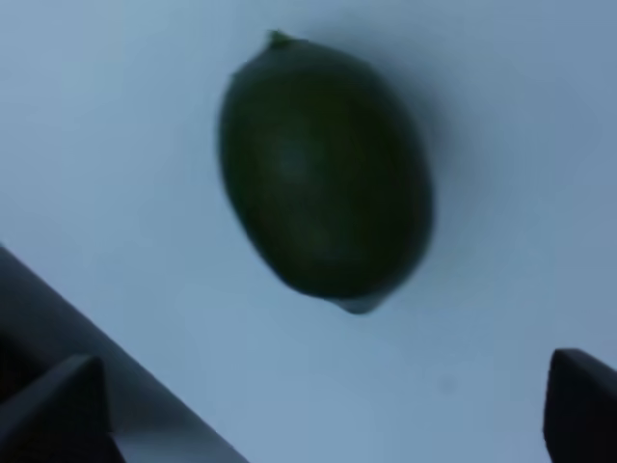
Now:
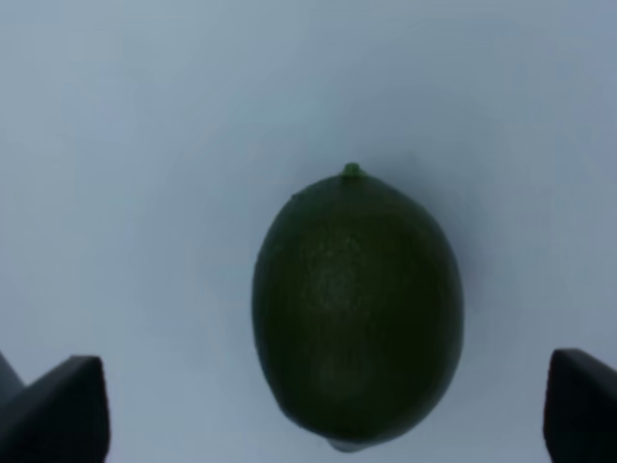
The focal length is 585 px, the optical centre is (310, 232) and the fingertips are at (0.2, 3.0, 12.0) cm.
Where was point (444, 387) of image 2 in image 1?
[430, 227]
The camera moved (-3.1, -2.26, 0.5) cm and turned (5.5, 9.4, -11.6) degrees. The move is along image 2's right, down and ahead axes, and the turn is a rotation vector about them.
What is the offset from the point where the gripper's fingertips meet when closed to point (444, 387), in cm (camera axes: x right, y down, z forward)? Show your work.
Match in image 1: (430, 227)
Lens distortion: small
Without the rotation = (430, 227) rotated by (-5.5, -9.4, 11.6) degrees = (326, 297)
Shift in x = 326 - 444 = -118 px
Pixels from centre = 326 - 310 = 16 px
Depth = (focal length * move right - pixels from centre * move ahead) / shift = (585 * (-3.1) - 16 * 0.5) / (-118) = (-1813.5 - 8) / (-118) = -1821.5 / (-118) = 15.4 cm
Right of the camera = (x - centre x) * depth / focal length = (444 - 310) * 15.4 / 585 = 3.5 cm
Down from the camera = (y - centre y) * depth / focal length = (387 - 232) * 15.4 / 585 = 4.1 cm
From the fingertips = (right, down, depth) - fingertips = (3.5, 4.1, 15.4) - (0.2, 3.0, 12.0) = (3.3, 1.1, 3.4) cm
Between the fingers? no
